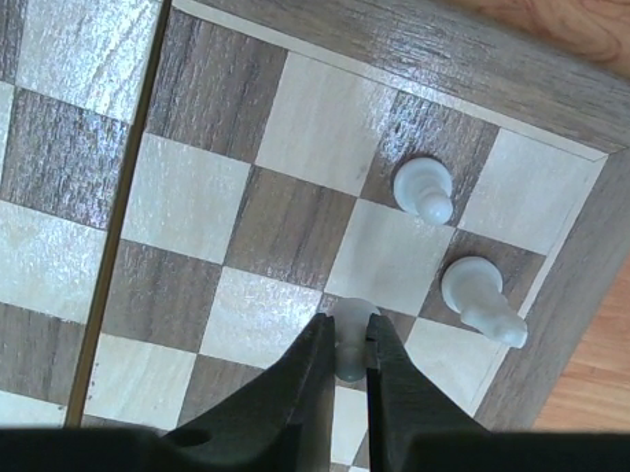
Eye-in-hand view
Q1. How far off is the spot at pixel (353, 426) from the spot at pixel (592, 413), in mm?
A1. 185

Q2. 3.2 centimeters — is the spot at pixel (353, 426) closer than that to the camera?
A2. no

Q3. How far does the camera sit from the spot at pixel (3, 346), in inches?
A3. 7.1

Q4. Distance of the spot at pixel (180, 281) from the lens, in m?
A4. 0.171

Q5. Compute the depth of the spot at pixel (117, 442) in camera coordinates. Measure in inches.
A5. 1.3

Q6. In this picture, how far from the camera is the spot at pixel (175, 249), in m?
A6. 0.167

